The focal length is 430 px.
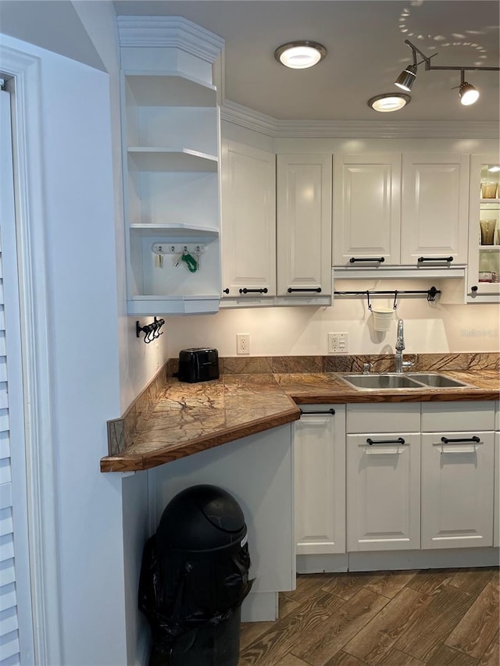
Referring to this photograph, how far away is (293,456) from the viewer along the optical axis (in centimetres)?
192

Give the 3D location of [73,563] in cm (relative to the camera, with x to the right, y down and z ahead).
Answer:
(-55, 72, 136)

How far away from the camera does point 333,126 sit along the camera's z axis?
7.88 ft

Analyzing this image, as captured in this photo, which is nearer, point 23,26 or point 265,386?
point 23,26

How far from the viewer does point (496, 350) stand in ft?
9.28

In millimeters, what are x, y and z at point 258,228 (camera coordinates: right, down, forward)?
(44, -568, 2350)

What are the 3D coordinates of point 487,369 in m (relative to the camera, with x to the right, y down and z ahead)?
(1.55, 0.24, 2.82)

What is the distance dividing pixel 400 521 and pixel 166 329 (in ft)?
5.50

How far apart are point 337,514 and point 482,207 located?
6.34 ft

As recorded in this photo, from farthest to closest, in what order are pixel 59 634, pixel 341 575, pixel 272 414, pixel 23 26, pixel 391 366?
pixel 391 366 > pixel 341 575 > pixel 272 414 > pixel 59 634 > pixel 23 26

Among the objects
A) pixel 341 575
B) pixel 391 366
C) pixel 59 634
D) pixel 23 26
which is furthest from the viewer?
pixel 391 366

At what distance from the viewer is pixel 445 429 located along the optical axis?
225cm

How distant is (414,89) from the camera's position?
6.66 feet

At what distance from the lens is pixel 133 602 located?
1534 millimetres

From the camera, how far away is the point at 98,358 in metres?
1.35

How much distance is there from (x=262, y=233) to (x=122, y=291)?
112 centimetres

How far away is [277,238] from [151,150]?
1041 millimetres

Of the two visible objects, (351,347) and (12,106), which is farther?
(351,347)

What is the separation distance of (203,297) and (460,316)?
1951mm

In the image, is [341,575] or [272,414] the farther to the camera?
[341,575]

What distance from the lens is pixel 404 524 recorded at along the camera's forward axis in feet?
7.47

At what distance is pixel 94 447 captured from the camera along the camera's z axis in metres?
1.35

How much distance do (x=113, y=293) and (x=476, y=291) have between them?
2.09 meters
